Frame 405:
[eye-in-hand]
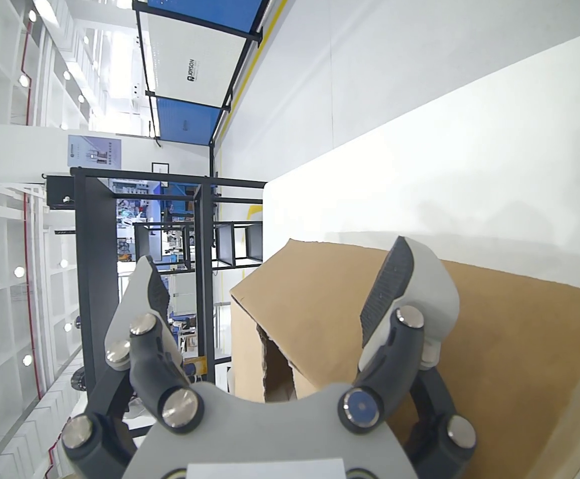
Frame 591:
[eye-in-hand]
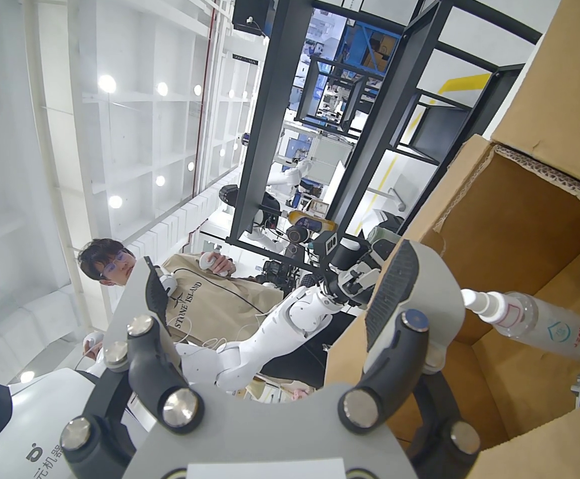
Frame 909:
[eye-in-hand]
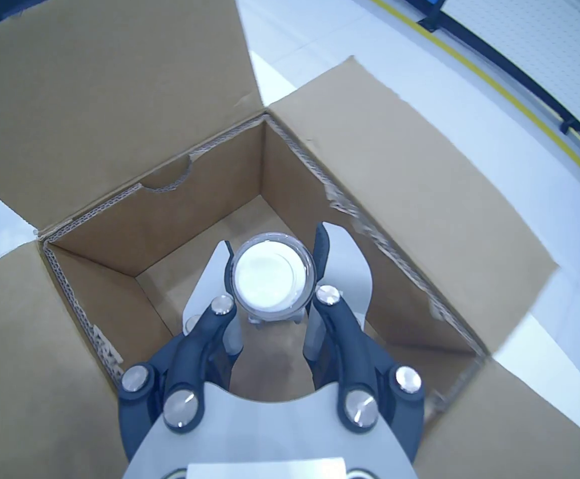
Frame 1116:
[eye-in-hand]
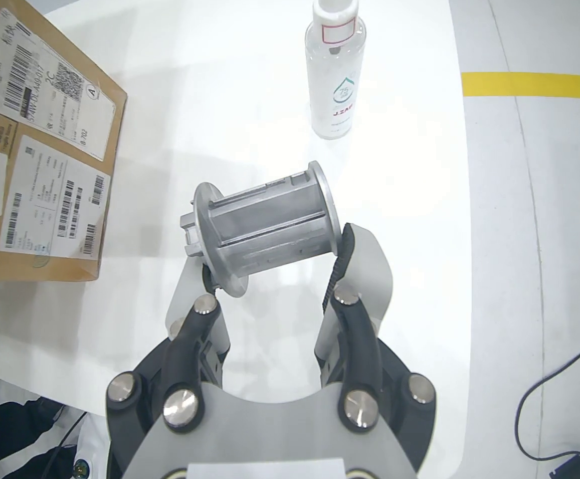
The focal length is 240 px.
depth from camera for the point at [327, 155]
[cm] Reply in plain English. The z-distance from the camera to the point at [327, 155] is 23.9 cm.
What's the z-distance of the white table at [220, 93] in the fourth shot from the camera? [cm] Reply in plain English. Relative to the camera, the white table at [220, 93] in the fourth shot sits at a depth of 26.5 cm.
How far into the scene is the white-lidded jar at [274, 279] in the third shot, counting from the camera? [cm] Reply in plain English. The white-lidded jar at [274, 279] in the third shot appears at a camera distance of 9.5 cm.
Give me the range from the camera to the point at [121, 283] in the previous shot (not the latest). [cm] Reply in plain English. Along the camera's viewing axis, the point at [121, 283] in the previous shot (not the latest) is 26.2 cm out.
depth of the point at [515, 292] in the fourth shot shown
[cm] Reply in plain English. Measured from the camera, the point at [515, 292] in the fourth shot shown is 75.0 cm away.
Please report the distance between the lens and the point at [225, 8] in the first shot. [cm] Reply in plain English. Looking through the camera, the point at [225, 8] in the first shot is about 196.6 cm away.
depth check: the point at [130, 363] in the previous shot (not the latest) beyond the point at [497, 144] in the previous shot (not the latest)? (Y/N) N
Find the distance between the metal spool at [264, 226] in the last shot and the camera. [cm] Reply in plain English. The metal spool at [264, 226] in the last shot lies at roughly 11.0 cm from the camera.
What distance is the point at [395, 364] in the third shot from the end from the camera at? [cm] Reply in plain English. Measured from the camera, the point at [395, 364] in the third shot from the end is 6.5 cm away.
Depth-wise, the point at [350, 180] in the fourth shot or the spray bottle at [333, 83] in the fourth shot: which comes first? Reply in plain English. Looking at the point at [350, 180] in the fourth shot and the spray bottle at [333, 83] in the fourth shot, what sits nearer the lens is the spray bottle at [333, 83] in the fourth shot.
